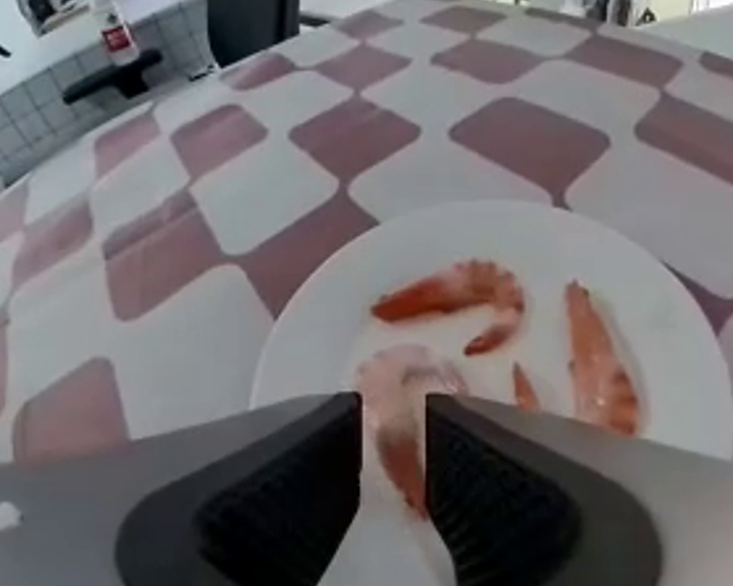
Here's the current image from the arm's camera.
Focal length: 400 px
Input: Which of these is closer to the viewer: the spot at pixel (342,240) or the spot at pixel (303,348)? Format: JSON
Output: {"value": "spot at pixel (303,348)"}
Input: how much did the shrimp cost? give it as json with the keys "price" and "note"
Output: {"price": null, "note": "can't tell the price from a photo"}
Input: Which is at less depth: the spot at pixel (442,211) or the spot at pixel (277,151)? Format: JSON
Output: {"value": "spot at pixel (442,211)"}
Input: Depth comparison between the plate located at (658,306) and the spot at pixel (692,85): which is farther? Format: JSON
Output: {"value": "spot at pixel (692,85)"}
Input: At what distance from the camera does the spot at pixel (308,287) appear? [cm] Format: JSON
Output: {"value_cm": 15.5}
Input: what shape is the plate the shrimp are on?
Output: the plate is round.
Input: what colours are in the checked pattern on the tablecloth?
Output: white and dusty reddish pink
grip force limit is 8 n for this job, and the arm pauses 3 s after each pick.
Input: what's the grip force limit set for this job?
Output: the grip force limit is 8 n.
